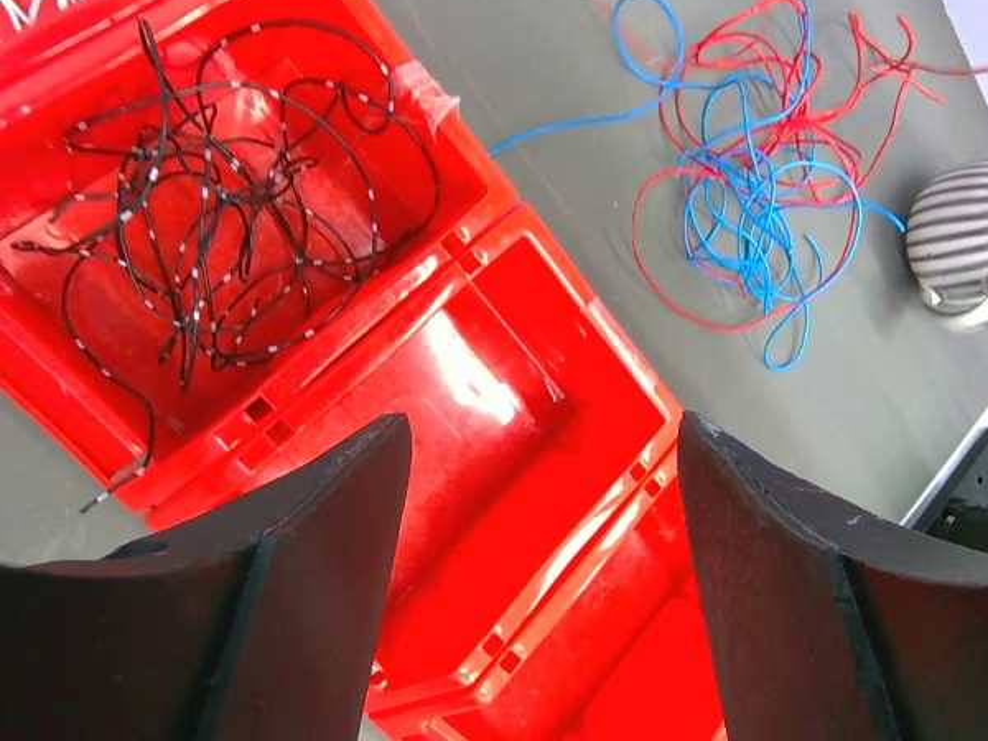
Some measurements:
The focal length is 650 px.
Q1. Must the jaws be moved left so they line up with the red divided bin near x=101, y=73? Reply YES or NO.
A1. YES

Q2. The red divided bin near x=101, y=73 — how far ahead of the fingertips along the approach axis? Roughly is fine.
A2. 0.10 m

